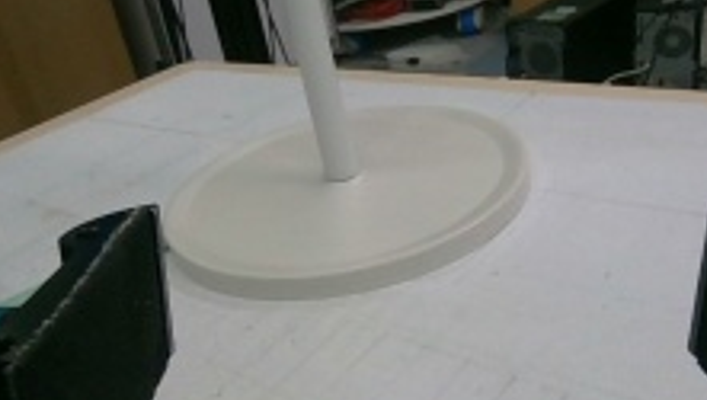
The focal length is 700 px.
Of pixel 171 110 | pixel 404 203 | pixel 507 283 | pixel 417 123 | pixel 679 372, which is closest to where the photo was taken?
pixel 679 372

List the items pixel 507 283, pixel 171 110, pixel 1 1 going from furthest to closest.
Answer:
pixel 1 1 → pixel 171 110 → pixel 507 283

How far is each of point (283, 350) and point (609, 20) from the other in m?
1.737

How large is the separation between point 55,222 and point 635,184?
1.156 feet

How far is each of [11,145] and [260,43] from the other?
111.4cm

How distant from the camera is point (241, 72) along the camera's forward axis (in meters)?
0.698

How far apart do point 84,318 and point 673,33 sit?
1861mm

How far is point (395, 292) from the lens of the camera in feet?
1.014

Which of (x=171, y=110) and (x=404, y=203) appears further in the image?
(x=171, y=110)

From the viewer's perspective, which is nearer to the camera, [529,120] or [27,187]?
[529,120]

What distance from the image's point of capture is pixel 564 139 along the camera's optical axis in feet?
1.360

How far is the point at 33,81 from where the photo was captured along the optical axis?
2059 millimetres

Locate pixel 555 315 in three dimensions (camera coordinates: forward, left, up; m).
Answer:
(0.274, -0.080, -0.046)

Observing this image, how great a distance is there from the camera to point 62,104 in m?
2.133

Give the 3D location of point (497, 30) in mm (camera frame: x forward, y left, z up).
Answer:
(3078, -635, 746)

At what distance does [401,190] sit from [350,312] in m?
0.091

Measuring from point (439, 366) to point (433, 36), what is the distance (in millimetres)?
3027

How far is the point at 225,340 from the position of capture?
301mm

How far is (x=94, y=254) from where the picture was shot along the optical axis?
0.080 metres

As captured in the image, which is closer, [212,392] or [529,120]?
[212,392]

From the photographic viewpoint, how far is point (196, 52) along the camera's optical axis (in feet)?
5.241

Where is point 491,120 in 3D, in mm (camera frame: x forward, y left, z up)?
(432, -85, 49)

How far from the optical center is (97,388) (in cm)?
7.7
